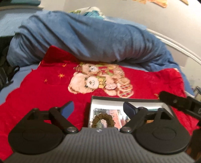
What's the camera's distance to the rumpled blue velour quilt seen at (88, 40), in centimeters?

Around 47.0 cm.

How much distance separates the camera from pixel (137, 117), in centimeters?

Estimated at 7.7 cm.

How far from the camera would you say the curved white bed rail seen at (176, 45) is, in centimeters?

Looks like 81.9 cm.

